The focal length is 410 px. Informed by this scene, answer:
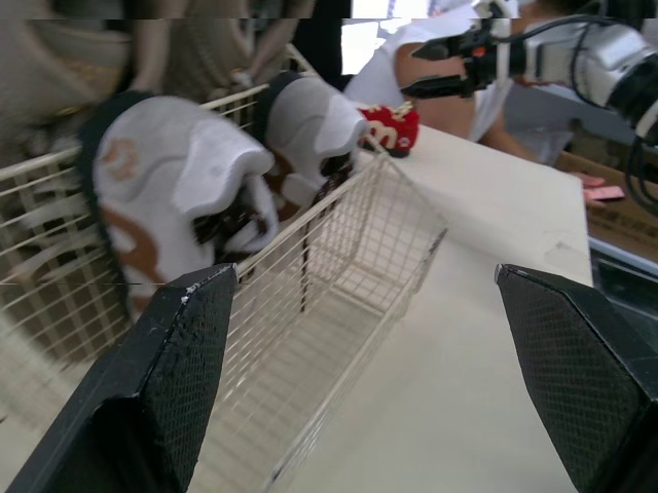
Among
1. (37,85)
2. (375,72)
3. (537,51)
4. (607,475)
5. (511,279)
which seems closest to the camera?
(607,475)

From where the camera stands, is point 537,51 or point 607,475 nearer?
point 607,475

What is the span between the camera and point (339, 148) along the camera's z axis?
24.2 cm

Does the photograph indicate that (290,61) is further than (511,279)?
Yes

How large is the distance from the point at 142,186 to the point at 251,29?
13.2 centimetres

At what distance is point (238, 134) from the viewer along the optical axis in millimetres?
164

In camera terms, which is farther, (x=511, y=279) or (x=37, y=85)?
(x=37, y=85)

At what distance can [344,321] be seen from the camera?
363mm

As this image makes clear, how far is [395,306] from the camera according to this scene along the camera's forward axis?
0.284m

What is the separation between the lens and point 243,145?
0.526 ft

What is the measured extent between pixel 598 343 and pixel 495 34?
44.6 centimetres

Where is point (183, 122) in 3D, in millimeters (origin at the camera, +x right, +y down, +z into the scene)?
(-58, -49, 160)

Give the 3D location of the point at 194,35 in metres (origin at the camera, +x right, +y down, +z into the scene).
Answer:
(-0.073, -0.113, 0.215)

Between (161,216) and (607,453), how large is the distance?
0.503 feet

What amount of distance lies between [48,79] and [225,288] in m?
0.117

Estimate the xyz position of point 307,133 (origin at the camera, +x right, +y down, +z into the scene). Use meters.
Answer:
(-0.014, -0.068, 0.243)

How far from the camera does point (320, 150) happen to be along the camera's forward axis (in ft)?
0.796

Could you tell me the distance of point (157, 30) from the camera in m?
0.180

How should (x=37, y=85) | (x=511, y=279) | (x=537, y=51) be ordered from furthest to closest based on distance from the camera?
(x=537, y=51), (x=37, y=85), (x=511, y=279)

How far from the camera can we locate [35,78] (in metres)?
0.143

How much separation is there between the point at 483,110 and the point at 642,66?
0.681 m

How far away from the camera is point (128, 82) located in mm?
183

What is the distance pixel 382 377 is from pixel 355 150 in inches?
7.02
